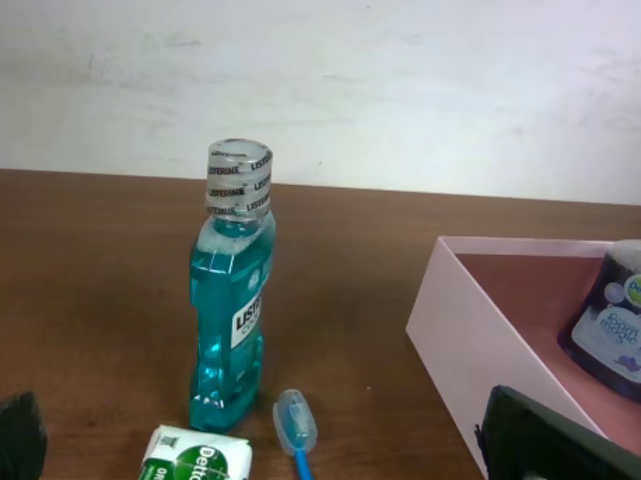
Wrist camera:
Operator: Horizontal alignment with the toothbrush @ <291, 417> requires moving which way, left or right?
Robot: Right.
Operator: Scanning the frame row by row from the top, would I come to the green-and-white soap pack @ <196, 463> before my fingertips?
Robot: Nope.
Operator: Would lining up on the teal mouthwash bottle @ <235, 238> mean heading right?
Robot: Nope.
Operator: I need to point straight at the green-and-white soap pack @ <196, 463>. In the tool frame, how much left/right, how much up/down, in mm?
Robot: 36 millimeters to the left, then 126 millimeters down.
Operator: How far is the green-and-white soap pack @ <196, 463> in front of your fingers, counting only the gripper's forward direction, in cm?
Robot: About 8.9 centimeters.
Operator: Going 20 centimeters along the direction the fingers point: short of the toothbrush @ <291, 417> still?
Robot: Nope.
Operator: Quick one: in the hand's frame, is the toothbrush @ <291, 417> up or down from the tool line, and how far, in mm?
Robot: 139 millimeters down.
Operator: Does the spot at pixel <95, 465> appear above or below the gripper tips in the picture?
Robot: Below.
